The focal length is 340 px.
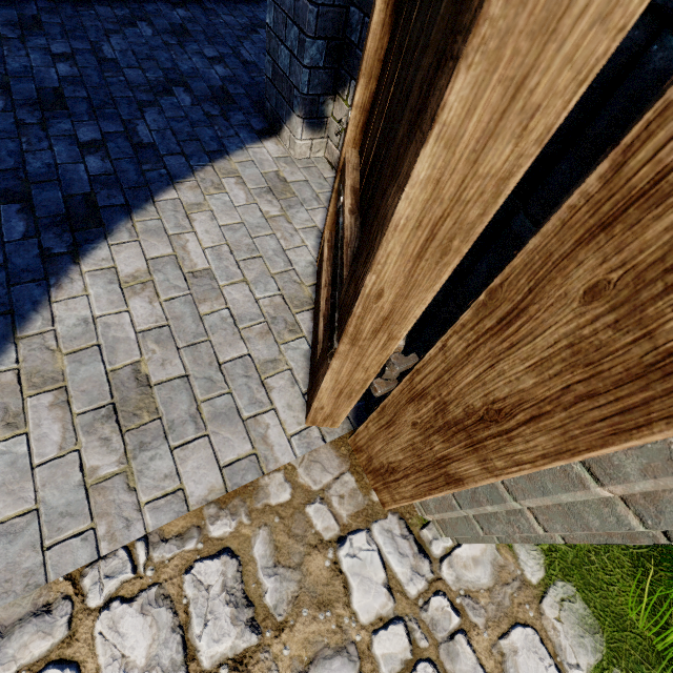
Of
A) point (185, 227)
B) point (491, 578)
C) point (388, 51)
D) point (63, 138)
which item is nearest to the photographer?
point (388, 51)

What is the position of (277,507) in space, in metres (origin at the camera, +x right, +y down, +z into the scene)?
(-0.30, 0.87, 1.71)

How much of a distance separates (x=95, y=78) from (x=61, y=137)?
102 cm

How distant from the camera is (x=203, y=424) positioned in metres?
1.82

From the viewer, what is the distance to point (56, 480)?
1563 mm

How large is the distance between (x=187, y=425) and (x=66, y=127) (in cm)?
284

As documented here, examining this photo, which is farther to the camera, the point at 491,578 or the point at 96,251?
the point at 96,251

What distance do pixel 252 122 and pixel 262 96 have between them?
1.88 ft

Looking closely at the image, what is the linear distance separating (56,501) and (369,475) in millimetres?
1483

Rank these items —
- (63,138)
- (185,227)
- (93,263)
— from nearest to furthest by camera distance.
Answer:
(93,263), (185,227), (63,138)

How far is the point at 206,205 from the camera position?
2678mm

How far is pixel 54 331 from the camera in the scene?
6.28ft

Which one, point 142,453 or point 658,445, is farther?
point 142,453

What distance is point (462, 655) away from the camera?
5.10ft

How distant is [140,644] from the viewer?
1.36 meters

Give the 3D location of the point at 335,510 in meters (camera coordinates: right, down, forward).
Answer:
(0.00, 0.91, 1.76)

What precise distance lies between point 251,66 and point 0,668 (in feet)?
17.2

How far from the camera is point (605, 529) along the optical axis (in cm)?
95

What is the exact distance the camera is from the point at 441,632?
62.3 inches

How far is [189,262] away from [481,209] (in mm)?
2160

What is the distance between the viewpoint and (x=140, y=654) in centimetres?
135

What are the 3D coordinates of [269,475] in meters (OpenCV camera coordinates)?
(-0.35, 0.74, 1.78)

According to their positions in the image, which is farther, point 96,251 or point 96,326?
point 96,251
